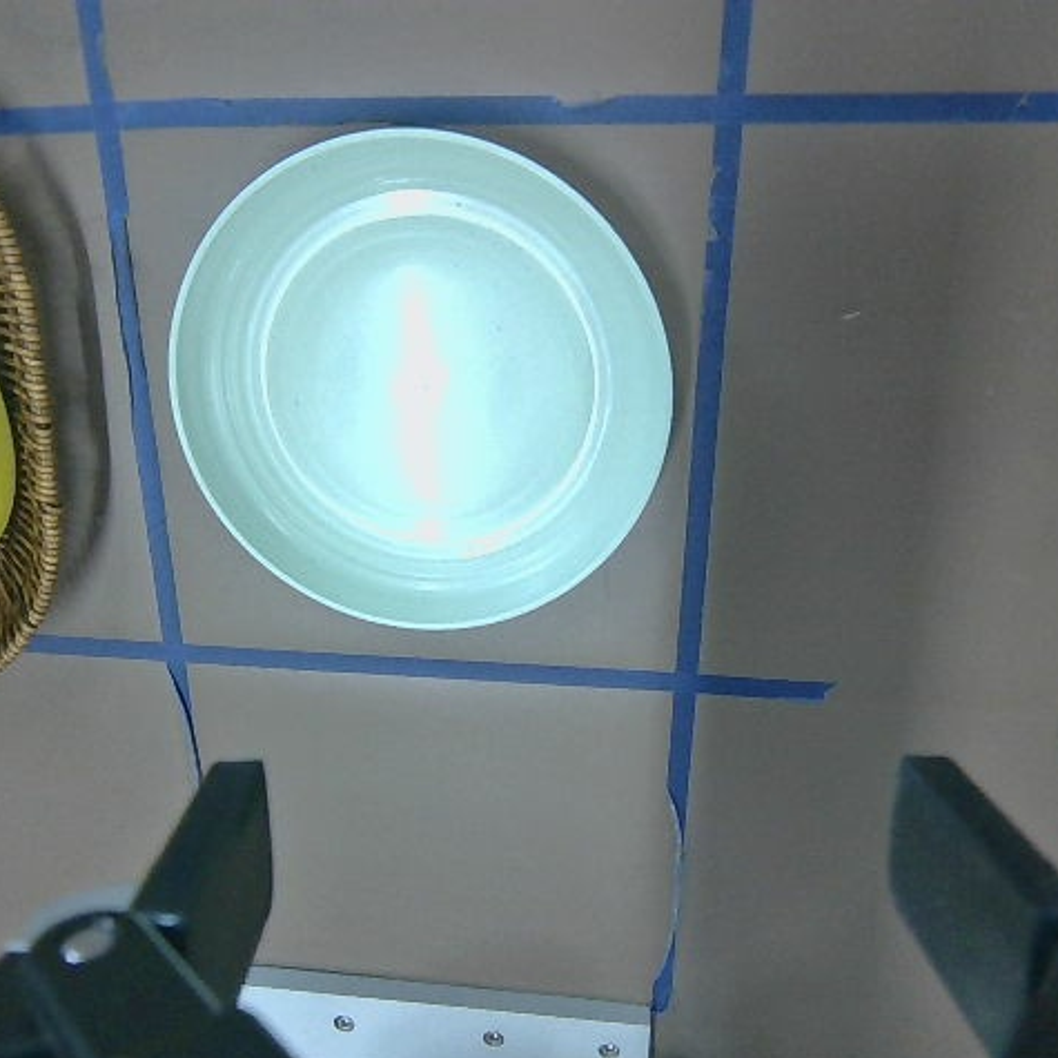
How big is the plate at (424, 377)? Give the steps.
Physical span ≈ 19.7 cm
Opposite edges: (170, 378), (671, 378)
Span in the image = 671 - 170 = 501 px
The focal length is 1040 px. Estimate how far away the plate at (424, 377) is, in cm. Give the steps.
Depth = focal length * physical span / span in the image = 1040 * 19.7 / 501 = 40.9 cm
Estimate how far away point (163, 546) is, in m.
0.469
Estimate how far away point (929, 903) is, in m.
0.132
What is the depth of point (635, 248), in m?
0.394
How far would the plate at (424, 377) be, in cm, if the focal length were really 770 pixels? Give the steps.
Depth = focal length * physical span / span in the image = 770 * 19.7 / 501 = 30.3 cm
